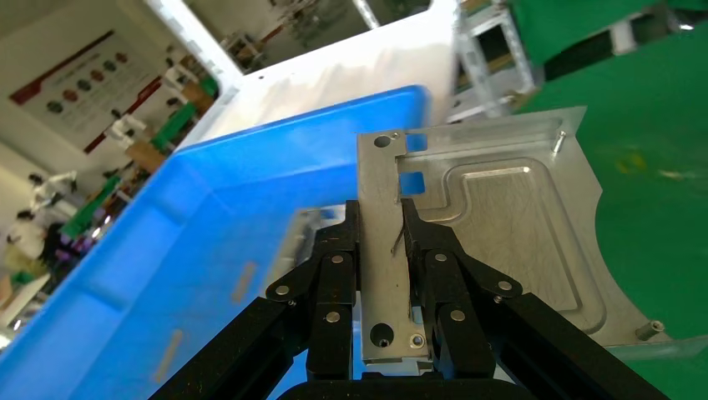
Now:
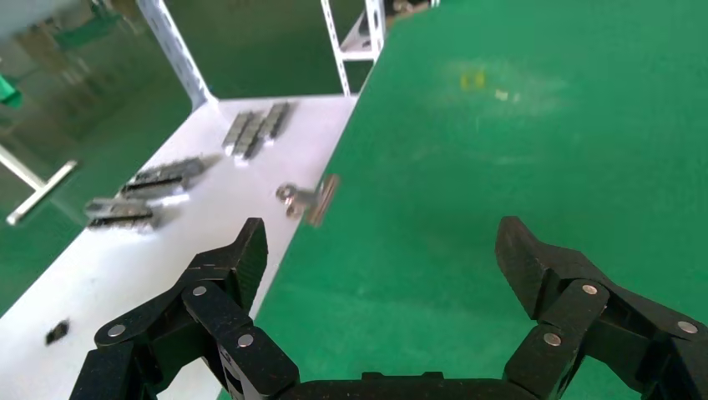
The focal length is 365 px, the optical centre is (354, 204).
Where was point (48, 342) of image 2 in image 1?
out of view
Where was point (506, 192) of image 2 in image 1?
out of view
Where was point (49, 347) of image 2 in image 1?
out of view
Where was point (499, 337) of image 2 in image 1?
out of view
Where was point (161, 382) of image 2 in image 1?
on the gripper
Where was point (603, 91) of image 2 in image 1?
out of view
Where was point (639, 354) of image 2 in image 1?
on the gripper
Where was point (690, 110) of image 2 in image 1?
out of view
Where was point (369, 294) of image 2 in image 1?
out of view
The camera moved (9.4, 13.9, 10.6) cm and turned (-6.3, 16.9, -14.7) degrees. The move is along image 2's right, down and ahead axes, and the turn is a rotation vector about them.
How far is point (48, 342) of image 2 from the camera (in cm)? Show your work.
Match in image 1: out of view, so can't triangulate
Estimated depth ≈ 50.8 cm
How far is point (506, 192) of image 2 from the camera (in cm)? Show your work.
Match in image 1: out of view, so can't triangulate
Estimated depth ≈ 36.8 cm
